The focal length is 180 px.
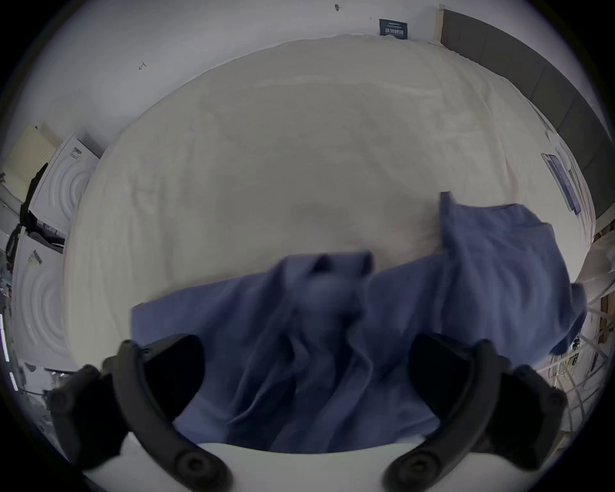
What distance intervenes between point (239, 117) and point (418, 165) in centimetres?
23.3

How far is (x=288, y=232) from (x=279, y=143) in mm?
102

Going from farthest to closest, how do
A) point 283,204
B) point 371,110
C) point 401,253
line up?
1. point 371,110
2. point 283,204
3. point 401,253

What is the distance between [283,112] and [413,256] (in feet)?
0.71

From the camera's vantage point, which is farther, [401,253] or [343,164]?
[343,164]

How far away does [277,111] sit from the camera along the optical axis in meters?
0.19

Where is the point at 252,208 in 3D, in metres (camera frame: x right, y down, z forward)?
(-0.045, -0.031, 0.142)

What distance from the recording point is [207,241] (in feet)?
0.45

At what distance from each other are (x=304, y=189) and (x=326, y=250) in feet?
0.18

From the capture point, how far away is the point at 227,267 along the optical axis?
0.13 m

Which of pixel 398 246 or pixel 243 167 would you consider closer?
pixel 398 246

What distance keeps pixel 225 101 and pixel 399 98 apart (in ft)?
0.94

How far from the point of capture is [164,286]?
0.13 metres

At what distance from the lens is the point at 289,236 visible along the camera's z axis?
129 millimetres

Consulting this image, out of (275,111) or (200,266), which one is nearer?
(200,266)

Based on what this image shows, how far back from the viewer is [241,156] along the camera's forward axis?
0.17 m

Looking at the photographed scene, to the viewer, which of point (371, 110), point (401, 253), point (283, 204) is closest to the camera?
point (401, 253)

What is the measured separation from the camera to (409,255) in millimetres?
114

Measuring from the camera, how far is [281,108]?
0.19 m

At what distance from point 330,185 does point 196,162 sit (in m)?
0.17

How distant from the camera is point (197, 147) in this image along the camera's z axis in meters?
0.19

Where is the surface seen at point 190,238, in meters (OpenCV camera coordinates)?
(-0.106, -0.007, 0.142)

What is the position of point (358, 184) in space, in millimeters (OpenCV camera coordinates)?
(41, -50, 137)
